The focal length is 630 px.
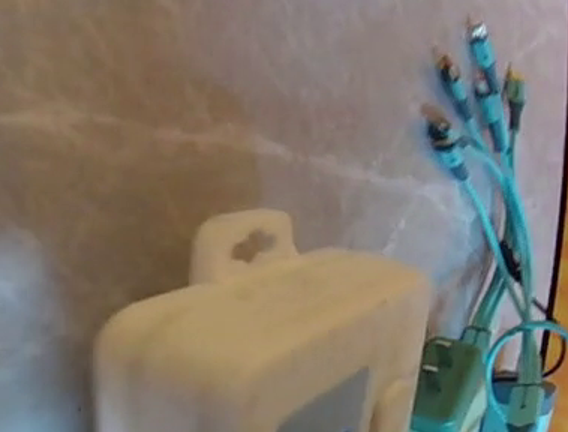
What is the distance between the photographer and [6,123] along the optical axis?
0.103 metres

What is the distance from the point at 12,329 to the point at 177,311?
36 millimetres

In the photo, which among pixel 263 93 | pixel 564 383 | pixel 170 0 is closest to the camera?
pixel 170 0

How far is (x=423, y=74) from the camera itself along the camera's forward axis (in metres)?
0.237

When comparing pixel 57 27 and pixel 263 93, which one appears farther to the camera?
pixel 263 93

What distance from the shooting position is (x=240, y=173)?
0.515ft

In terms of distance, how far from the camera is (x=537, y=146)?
393 millimetres

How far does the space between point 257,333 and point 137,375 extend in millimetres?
19

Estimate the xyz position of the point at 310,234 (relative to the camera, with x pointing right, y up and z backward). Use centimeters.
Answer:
(0.8, -0.5, -18.5)

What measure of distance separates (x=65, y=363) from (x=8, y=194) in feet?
0.120

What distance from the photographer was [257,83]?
158 millimetres

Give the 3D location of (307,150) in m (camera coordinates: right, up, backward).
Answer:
(0.007, 0.019, -0.179)

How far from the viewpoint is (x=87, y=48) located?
11.6 centimetres

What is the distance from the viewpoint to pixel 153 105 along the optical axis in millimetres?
131

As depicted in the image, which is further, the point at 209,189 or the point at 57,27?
the point at 209,189

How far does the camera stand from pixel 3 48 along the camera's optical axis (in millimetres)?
101

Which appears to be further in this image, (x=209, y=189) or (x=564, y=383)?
(x=564, y=383)

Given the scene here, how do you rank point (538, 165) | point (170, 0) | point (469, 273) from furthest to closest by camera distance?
point (538, 165) > point (469, 273) > point (170, 0)

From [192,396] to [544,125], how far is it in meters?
0.391

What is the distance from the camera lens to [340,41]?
7.36 inches

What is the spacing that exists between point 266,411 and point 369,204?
13.1 cm

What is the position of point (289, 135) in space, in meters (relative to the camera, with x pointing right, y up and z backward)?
(0.002, 0.022, -0.171)
